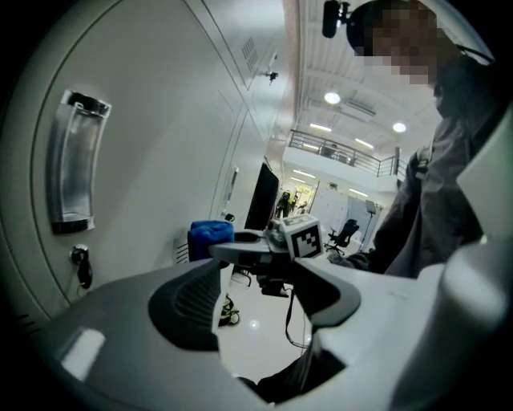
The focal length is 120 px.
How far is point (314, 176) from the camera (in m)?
4.046
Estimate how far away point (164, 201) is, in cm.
13.9
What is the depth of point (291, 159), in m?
3.874
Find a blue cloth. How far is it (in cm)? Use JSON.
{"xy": [207, 233], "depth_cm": 17.0}
